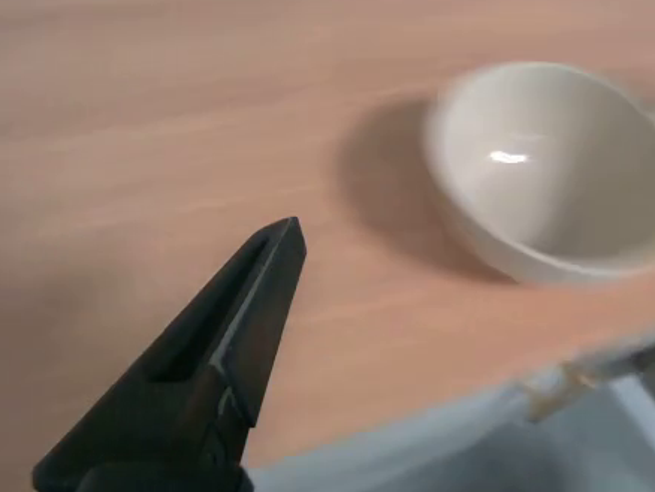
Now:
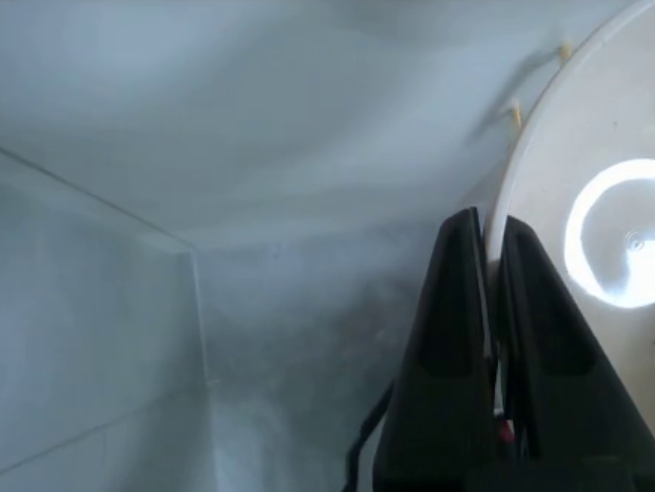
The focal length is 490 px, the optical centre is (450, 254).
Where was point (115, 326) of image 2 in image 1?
out of view
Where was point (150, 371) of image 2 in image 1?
out of view
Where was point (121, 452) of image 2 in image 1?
out of view
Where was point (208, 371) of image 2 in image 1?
out of view
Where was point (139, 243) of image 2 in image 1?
out of view
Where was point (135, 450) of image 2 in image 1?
out of view
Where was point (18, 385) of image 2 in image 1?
out of view
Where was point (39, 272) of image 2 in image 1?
out of view
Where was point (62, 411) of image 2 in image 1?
out of view
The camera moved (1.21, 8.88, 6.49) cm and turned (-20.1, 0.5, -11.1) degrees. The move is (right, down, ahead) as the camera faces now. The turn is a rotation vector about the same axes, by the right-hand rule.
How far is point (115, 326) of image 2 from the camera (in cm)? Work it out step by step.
In image 1: out of view, so can't triangulate
Estimated depth ≈ 53.0 cm
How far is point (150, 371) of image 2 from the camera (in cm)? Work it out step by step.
In image 1: out of view, so can't triangulate
Estimated depth ≈ 60.8 cm
